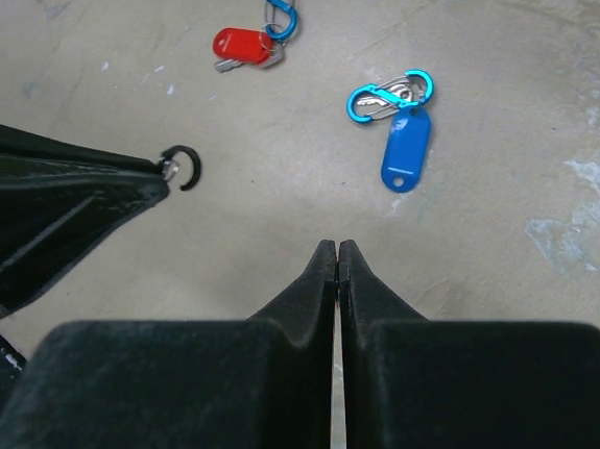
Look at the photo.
**Question:** Pushing the red-tagged key near (248, 47) away from the blue-tagged key near (411, 123): left or right, camera view?
**Answer:** Left

**Question:** Rotate this picture by 180°. Which side is the blue clip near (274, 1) on relative to the blue-tagged key near (411, 123), left or right?
**Answer:** Right

